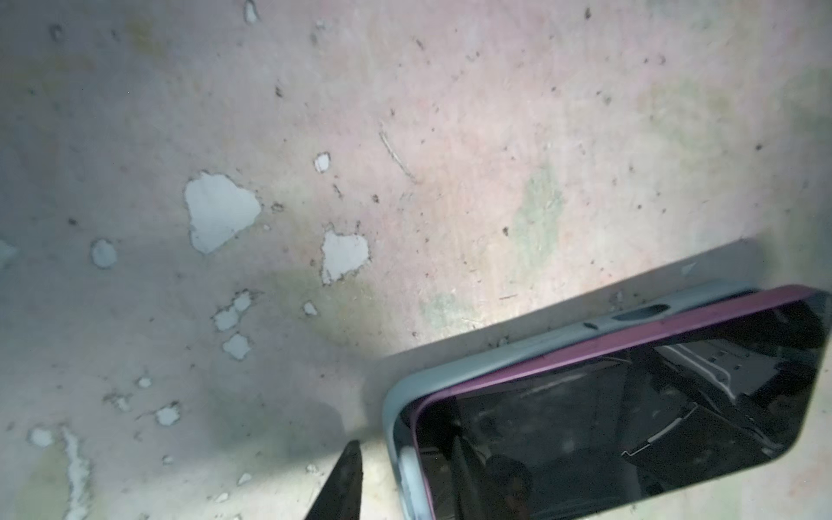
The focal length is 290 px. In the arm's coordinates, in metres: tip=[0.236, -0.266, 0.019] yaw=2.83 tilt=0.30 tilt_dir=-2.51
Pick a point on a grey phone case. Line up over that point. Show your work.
Grey phone case: at (518, 349)
Spot straight below the gripper: (401, 453)
Gap right in the image ~ 0.040 m
Gap up in the image ~ 0.030 m
Image right, in the arm's axes = (cos(yaw), sin(yaw)) = (cos(2.83), sin(2.83)) = (-0.952, 0.307)
Image up, in the arm's axes = (-sin(yaw), cos(yaw)) = (-0.307, -0.952)
Move = gap right * image right + gap up * image up = 0.040 * (-0.952, 0.307) + 0.030 * (-0.307, -0.952) = (-0.047, -0.016) m
Goal = tip + move = (0.236, -0.266) + (-0.047, -0.016) = (0.189, -0.282) m
Distance to move = sqrt((-0.047)**2 + (-0.016)**2) = 0.050 m
Lined up already (within 0.02 m)? 0.050 >= 0.02, so no
